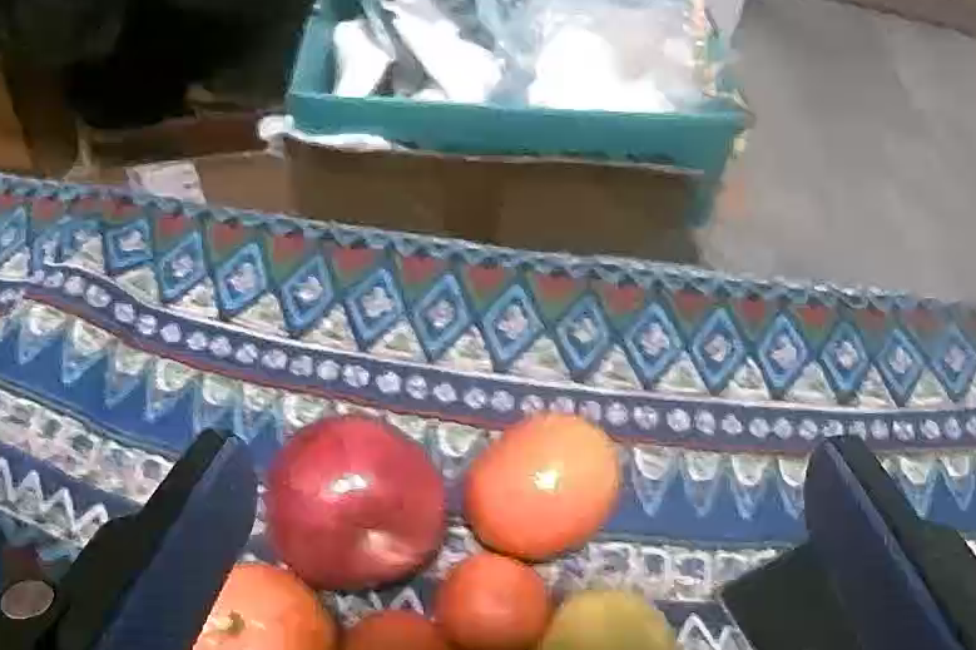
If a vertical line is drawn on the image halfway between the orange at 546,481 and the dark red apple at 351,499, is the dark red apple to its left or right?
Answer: Left.
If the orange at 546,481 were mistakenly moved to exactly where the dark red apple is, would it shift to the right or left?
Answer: Left.
